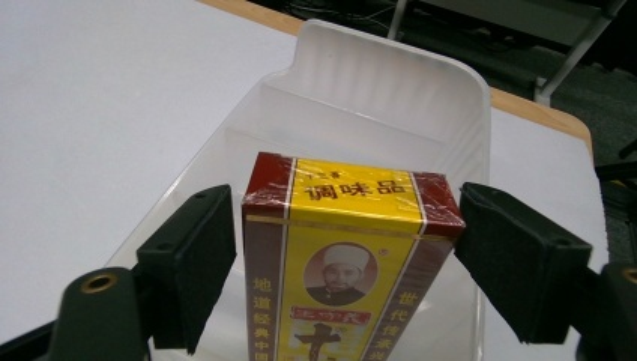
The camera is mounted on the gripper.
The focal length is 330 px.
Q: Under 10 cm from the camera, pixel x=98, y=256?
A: no
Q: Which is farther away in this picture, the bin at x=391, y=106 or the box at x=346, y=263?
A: Probably the bin.
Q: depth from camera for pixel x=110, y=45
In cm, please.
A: The camera is 32.1 cm from pixel x=110, y=45.
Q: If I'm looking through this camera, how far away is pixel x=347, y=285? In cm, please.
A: About 10.3 cm from the camera.
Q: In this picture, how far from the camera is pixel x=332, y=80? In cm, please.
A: Roughly 23.9 cm from the viewpoint.
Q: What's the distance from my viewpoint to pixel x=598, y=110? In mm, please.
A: Around 1563 mm.
